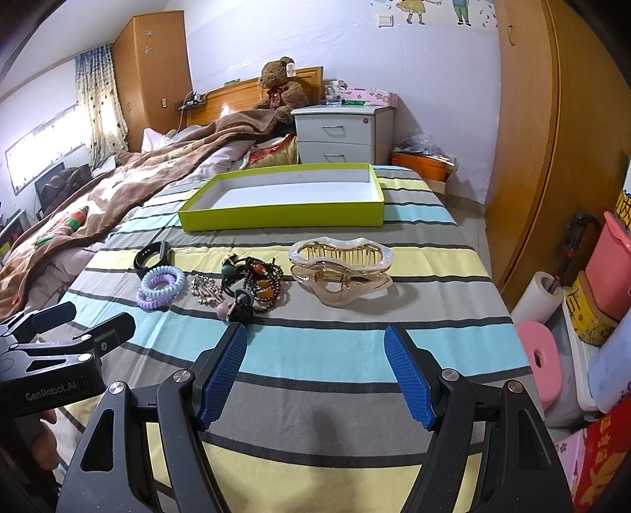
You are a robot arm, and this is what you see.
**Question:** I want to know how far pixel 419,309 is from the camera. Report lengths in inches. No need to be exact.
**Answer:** Somewhere near 7 in.

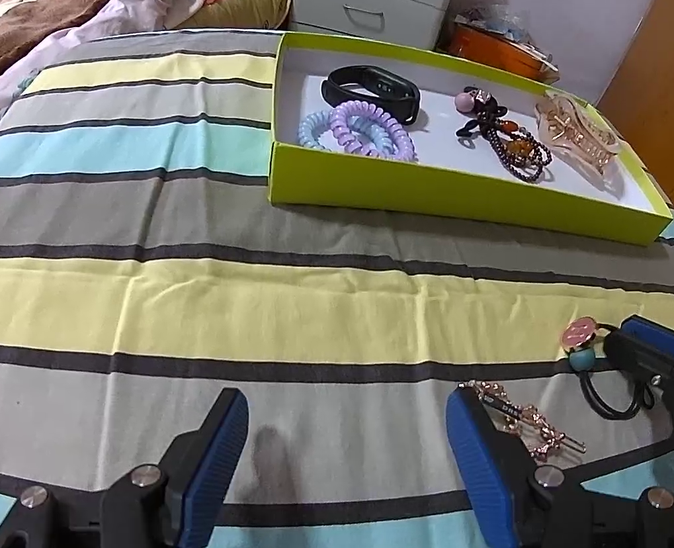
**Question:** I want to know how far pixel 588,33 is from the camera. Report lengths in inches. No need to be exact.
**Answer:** Somewhere near 40 in.

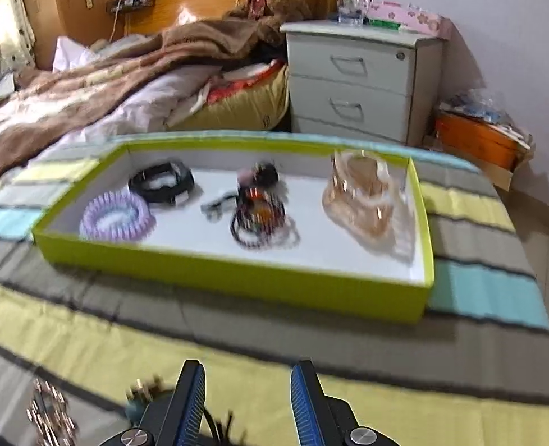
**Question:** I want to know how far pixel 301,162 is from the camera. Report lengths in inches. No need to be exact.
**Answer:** Somewhere near 12 in.

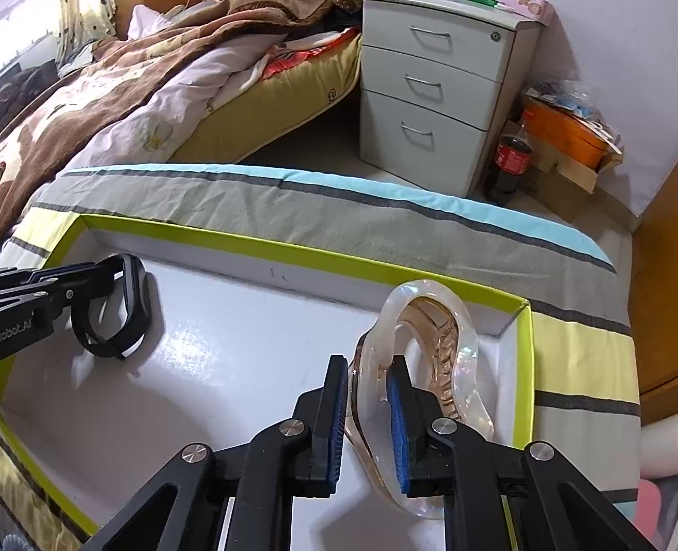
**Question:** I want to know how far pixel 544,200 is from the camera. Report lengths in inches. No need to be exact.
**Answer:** Somewhere near 34 in.

